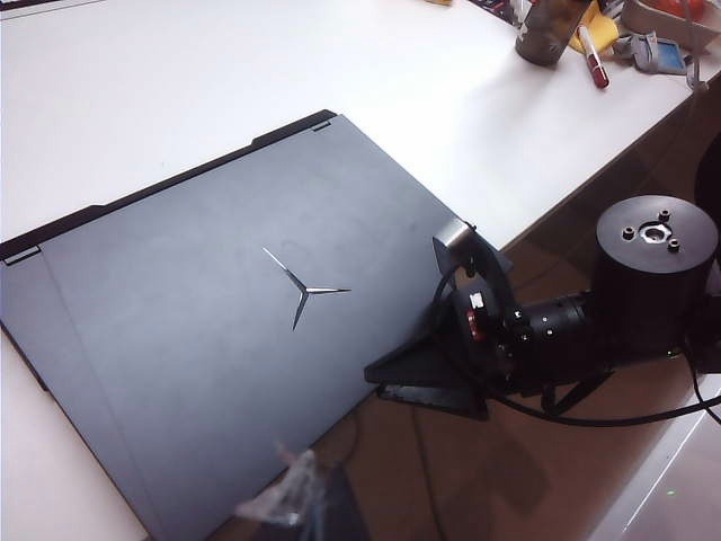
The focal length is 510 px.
How big is the gap between the gripper tips and the small silvery three-pointed emblem?
Answer:
12.7 inches, roughly.
